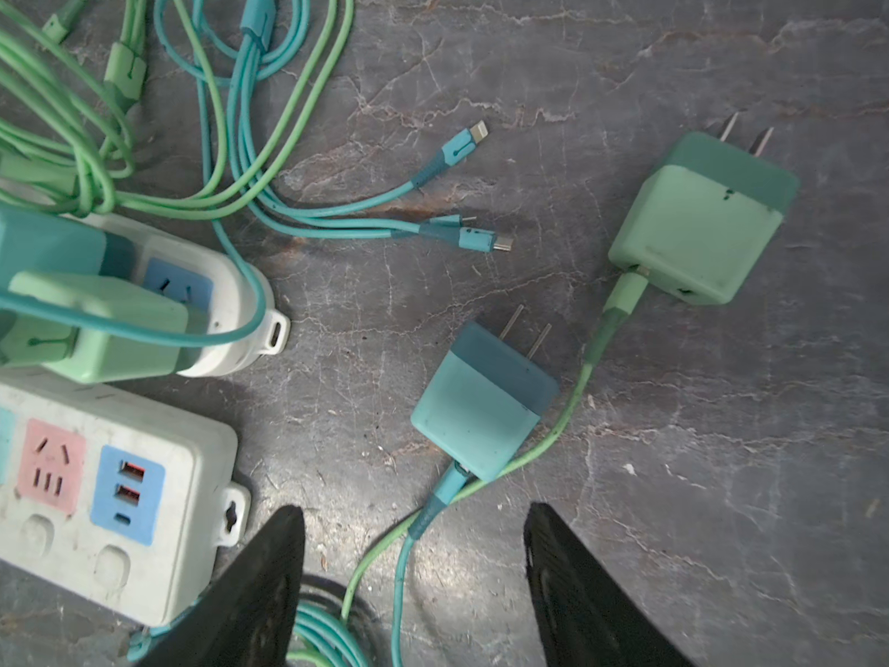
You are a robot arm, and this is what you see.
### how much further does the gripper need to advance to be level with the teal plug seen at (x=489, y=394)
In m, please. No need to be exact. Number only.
0.05

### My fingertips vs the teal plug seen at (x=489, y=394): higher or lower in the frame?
lower

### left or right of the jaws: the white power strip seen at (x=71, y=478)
left

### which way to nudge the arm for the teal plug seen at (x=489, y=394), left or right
right

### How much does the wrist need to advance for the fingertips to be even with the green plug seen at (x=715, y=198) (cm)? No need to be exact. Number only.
7

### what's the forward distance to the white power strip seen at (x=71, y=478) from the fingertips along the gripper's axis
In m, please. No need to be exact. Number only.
0.06

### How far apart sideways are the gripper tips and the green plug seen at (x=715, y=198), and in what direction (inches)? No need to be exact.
right 4

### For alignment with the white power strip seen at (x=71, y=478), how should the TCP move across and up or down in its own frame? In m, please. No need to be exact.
left 0.16, down 0.05

